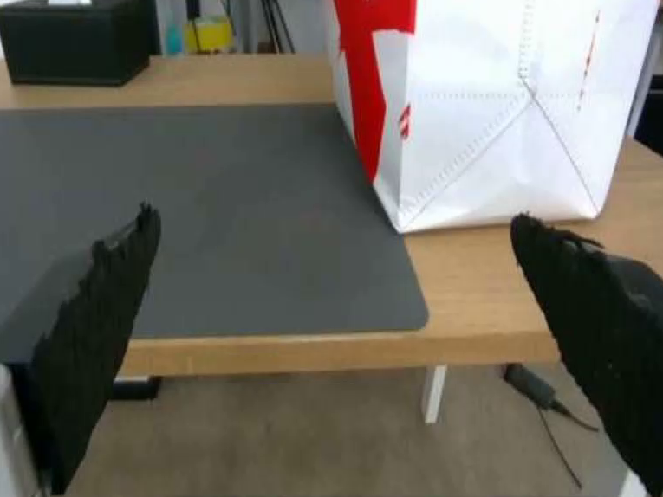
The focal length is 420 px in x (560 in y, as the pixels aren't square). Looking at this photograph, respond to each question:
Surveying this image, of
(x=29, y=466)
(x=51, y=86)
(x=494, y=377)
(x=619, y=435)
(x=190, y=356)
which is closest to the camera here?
(x=29, y=466)

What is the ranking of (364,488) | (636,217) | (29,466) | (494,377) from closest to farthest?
(29,466) < (636,217) < (364,488) < (494,377)

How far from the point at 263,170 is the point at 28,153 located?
29.3 cm

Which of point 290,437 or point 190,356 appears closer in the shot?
point 190,356

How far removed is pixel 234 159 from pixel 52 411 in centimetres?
43.8

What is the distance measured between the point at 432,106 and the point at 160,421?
3.761ft

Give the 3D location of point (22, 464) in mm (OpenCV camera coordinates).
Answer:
(-50, 26, 65)

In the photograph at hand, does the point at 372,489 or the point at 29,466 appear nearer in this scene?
the point at 29,466

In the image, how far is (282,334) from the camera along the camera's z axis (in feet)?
1.02

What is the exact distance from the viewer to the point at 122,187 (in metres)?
0.44

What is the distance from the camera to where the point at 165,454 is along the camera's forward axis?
1.15m

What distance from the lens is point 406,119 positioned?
35.2 centimetres

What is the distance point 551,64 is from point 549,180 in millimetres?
80

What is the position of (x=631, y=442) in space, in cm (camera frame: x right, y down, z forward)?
(6.2, 3.0, 9.2)

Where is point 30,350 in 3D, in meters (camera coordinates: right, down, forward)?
(-0.052, 0.013, 0.069)

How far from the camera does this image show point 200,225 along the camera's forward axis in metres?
0.40

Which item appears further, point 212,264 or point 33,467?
point 212,264

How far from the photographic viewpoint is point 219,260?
0.36 m

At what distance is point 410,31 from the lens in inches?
12.89

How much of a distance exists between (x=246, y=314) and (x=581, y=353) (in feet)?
0.83

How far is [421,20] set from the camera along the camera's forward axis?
32.4 centimetres

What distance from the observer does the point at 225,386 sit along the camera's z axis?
1318mm

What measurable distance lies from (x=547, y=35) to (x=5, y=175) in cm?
55.5
